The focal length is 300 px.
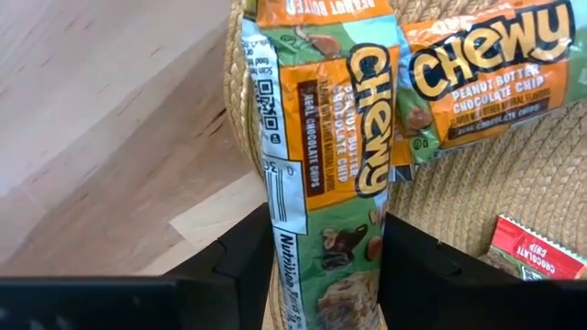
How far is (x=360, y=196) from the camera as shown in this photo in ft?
0.228

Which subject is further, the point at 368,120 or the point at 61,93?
the point at 61,93

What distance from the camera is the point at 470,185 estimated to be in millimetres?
110

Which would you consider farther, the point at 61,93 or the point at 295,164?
the point at 61,93

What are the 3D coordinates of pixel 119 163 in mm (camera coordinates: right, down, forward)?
(-69, -2, 115)

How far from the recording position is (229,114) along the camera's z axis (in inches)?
3.84

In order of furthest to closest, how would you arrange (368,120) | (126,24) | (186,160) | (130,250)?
(130,250) > (186,160) > (126,24) > (368,120)

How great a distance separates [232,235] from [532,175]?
109 mm

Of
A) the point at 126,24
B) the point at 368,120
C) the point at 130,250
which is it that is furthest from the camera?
the point at 130,250

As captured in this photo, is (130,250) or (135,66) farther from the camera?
(130,250)

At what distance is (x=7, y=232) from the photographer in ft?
0.431

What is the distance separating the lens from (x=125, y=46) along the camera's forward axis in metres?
0.096

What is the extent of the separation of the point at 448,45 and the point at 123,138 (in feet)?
0.363

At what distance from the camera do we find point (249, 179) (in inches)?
4.53

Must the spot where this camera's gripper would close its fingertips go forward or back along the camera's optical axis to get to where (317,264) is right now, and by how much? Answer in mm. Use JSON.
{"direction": "back", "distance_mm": 35}

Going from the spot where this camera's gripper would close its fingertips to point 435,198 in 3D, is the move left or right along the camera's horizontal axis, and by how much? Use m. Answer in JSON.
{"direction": "right", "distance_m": 0.043}

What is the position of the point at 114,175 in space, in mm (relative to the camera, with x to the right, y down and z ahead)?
(-72, 3, 117)

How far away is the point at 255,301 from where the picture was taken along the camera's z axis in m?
0.075

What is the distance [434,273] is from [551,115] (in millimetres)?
81

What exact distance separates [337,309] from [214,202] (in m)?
0.065

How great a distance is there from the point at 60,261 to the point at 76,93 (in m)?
0.086

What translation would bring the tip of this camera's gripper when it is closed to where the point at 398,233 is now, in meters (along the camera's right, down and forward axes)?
(0.018, -0.001, -0.029)

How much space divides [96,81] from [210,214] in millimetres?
63

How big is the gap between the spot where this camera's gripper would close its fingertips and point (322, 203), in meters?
0.043

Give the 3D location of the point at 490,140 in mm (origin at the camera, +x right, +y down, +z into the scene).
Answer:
(69, -10, 104)

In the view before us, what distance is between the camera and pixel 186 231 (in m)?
0.129

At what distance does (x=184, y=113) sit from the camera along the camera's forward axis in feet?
0.344
